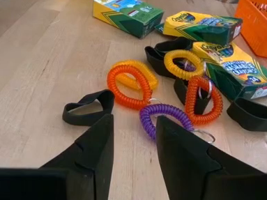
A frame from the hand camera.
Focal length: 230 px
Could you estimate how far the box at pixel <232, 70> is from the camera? 324 mm.
